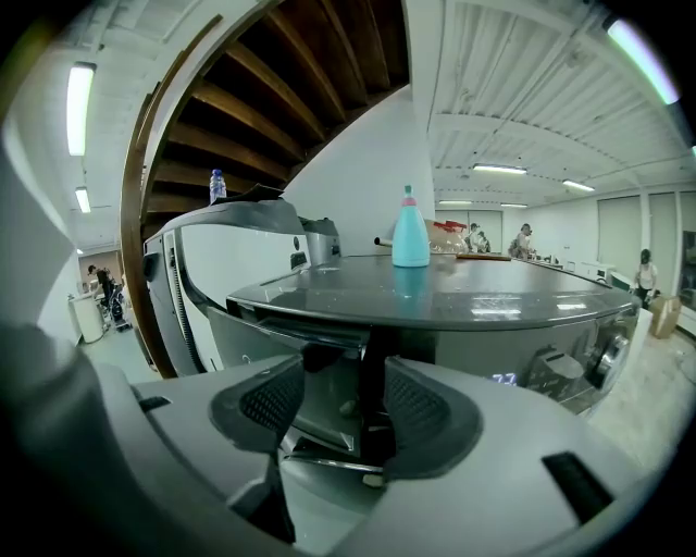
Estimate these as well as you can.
Operator: Figure out whether the surface at (306, 222) or the surface at (421, 153) is nearer the camera. Reply in plain English.
Robot: That would be the surface at (306, 222).
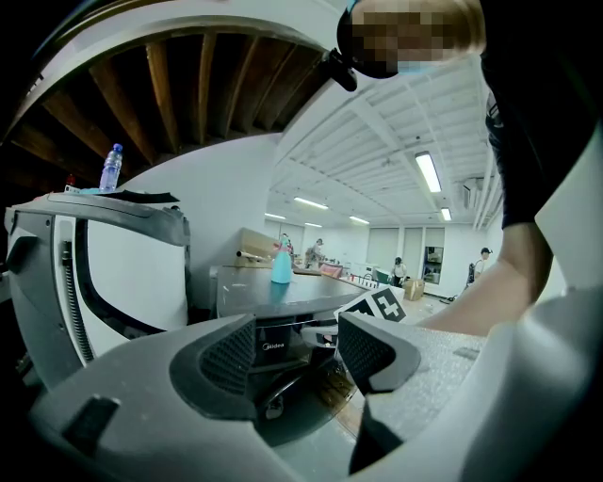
Operator: Figure out whether the surface at (340, 198) or the surface at (273, 255) is nearer the camera. Reply in plain English.
Robot: That would be the surface at (273, 255).
